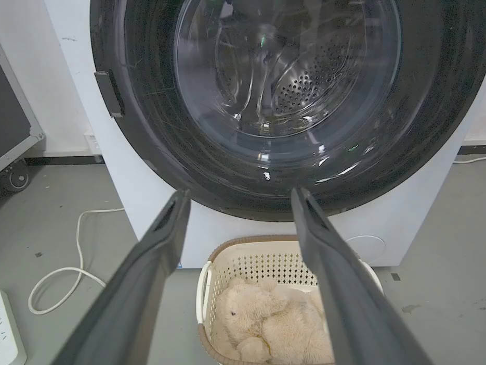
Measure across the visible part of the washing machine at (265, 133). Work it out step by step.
Real size: about 59.0 cm
Endpoints: (94, 133), (465, 133)
Apparent size = 465 - 94 = 371 px
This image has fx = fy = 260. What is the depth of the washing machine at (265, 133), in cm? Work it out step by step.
Distance = focal length * real size / apparent size = 260 * 59.0 / 371 = 41.3 cm
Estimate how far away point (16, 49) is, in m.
0.833
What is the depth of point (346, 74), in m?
0.380
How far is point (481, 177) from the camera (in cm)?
88.9
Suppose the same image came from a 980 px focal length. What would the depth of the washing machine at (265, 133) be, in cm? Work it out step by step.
Distance = focal length * real size / apparent size = 980 * 59.0 / 371 = 155.8 cm
